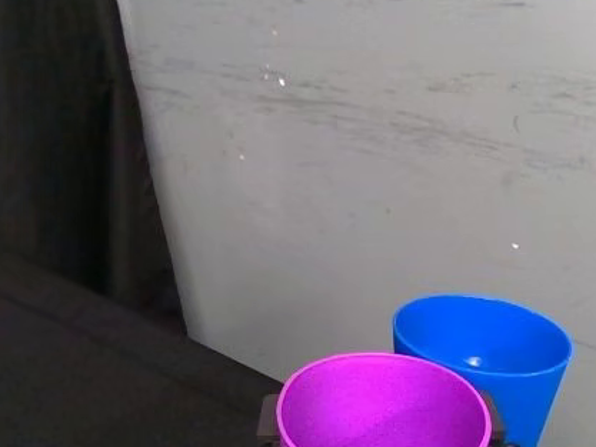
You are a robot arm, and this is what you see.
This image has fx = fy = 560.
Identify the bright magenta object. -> It's a plastic-looking cup with a round, open top.
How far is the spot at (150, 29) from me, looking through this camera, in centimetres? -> 85.2
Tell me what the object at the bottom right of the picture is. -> It's a blue cup.
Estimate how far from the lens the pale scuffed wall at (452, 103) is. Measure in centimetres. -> 57.1
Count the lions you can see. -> There are none.
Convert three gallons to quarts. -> 12 quarts
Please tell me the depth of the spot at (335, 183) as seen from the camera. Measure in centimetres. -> 71.2
